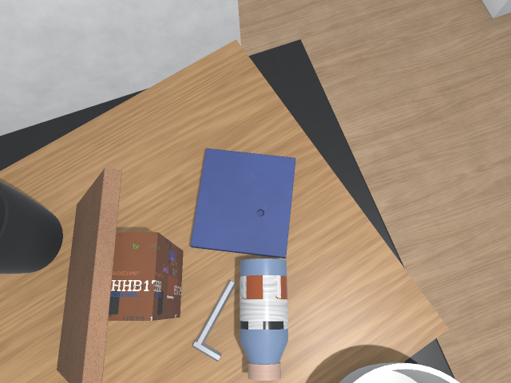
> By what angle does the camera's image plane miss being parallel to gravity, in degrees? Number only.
74
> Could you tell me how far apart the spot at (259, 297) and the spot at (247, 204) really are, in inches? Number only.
4.0
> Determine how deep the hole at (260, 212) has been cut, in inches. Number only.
0.2
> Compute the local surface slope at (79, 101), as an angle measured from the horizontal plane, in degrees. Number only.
90
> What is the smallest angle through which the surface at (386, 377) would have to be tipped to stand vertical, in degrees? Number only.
90
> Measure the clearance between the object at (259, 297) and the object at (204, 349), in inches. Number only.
0.4
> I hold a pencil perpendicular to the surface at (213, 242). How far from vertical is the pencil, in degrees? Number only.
0
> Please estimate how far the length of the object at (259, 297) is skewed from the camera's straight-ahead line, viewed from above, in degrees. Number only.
2
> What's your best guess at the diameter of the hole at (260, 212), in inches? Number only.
0.3
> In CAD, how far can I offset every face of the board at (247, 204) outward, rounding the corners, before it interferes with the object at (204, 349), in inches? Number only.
1.1
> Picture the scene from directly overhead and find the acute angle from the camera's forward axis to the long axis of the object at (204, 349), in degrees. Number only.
31
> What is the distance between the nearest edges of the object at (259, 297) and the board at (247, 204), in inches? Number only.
0.2
